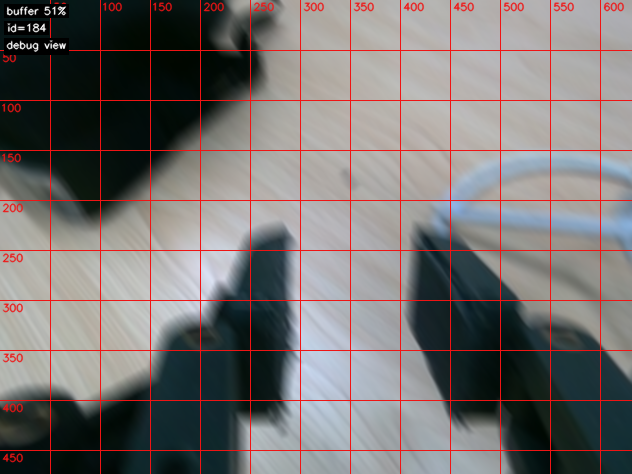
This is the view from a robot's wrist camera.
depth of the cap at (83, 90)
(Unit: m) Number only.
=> 0.190
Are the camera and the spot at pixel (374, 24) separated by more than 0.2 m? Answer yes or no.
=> yes
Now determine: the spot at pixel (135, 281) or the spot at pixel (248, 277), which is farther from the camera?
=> spot at pixel (135, 281)
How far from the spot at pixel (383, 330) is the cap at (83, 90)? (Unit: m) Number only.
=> 0.166
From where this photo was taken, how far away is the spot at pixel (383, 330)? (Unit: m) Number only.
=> 0.166
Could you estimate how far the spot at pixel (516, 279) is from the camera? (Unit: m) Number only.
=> 0.177
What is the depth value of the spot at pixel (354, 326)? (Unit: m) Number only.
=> 0.167
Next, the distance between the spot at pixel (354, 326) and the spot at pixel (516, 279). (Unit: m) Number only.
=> 0.070
